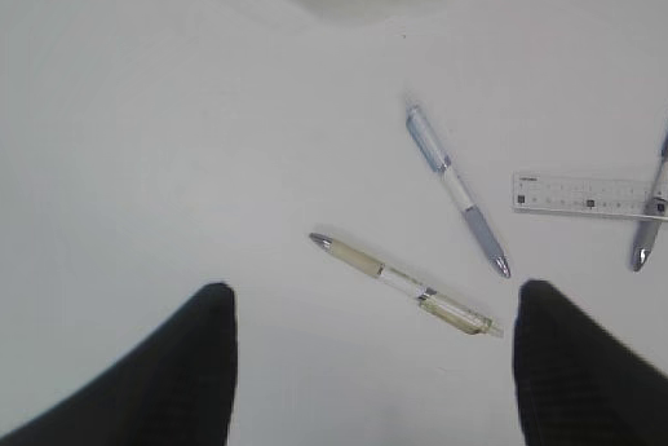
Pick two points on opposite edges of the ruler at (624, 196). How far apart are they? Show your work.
Physical span: about 2.7 cm
Edges: (623, 218), (625, 181)
Span in the image = sqrt((625 - 623)^2 + (218 - 181)^2) = 37 px
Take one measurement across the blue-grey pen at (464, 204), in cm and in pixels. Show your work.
Physical span: about 14.0 cm
Edges: (408, 109), (508, 277)
Span in the image = sqrt((508 - 408)^2 + (277 - 109)^2) = 196 px
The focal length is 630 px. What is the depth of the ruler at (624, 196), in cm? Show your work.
Depth = focal length * physical span / span in the image = 630 * 2.7 / 37 = 46.0 cm
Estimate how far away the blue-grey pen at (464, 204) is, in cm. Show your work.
Depth = focal length * physical span / span in the image = 630 * 14.0 / 196 = 45.0 cm
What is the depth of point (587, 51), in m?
0.493
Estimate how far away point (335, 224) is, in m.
0.454
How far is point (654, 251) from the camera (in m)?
0.473
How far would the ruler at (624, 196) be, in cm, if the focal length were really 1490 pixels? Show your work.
Depth = focal length * physical span / span in the image = 1490 * 2.7 / 37 = 108.7 cm
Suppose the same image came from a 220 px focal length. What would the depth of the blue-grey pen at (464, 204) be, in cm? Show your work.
Depth = focal length * physical span / span in the image = 220 * 14.0 / 196 = 15.7 cm
